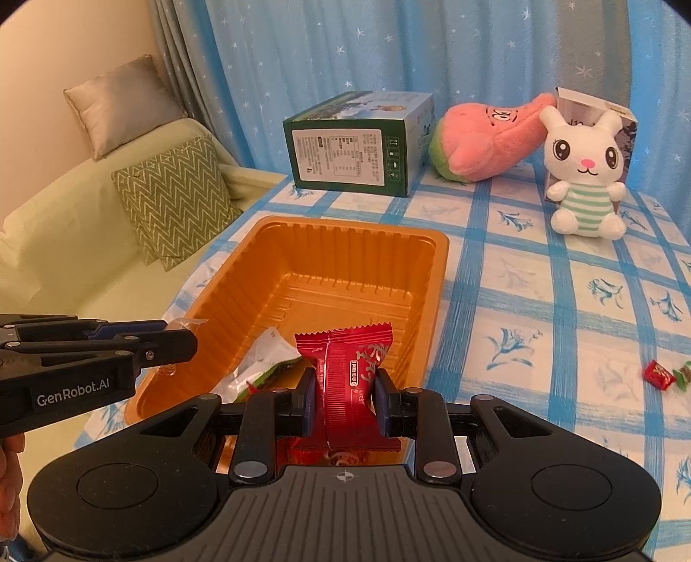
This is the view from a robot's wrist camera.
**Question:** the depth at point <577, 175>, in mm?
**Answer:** Depth: 320 mm.

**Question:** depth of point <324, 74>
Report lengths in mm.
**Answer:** It's roughly 781 mm from the lens.

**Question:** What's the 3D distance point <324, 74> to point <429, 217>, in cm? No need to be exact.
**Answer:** Just about 67 cm.

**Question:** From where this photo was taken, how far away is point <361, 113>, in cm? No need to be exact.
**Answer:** 43 cm or so.

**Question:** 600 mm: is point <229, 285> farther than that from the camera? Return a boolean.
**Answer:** False

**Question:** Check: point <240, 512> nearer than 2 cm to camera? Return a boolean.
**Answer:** False

